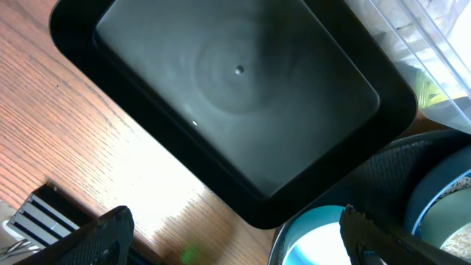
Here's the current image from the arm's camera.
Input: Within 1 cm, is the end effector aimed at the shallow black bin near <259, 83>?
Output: no
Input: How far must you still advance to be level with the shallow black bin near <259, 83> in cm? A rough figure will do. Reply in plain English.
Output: That'd be 16 cm.
